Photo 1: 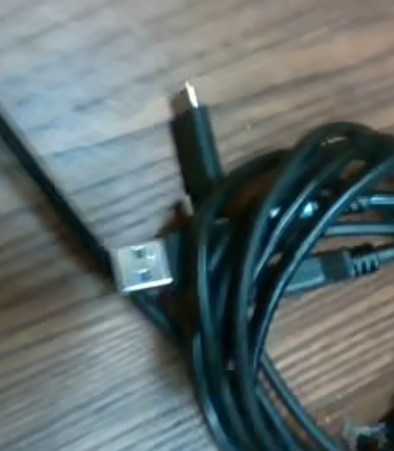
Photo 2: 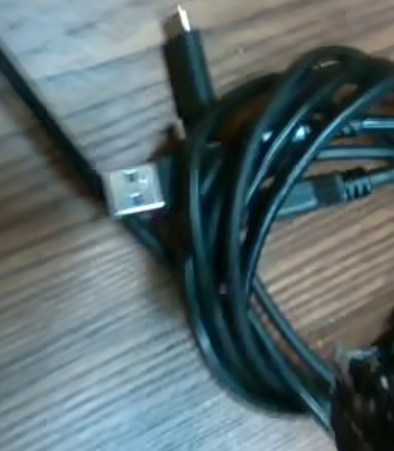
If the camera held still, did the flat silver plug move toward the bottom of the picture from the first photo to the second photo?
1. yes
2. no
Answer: 2. no
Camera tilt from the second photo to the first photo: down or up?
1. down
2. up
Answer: 2. up
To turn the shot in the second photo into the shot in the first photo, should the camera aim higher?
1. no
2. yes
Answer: 2. yes
